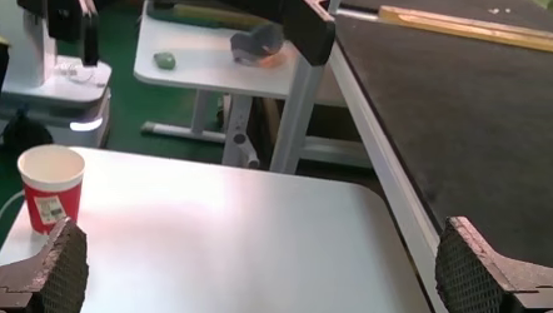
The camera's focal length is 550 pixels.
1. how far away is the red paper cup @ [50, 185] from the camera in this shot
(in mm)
It's about 677 mm away.
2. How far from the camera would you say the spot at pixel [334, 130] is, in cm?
About 132.5 cm.
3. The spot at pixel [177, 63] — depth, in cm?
The camera is 143.0 cm from the spot at pixel [177, 63].
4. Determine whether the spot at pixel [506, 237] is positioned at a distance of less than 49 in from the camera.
yes
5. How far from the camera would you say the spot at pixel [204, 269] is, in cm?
74.2 cm or so.
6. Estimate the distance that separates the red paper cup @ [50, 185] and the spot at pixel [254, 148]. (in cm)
Roughly 86.6 cm in a straight line.
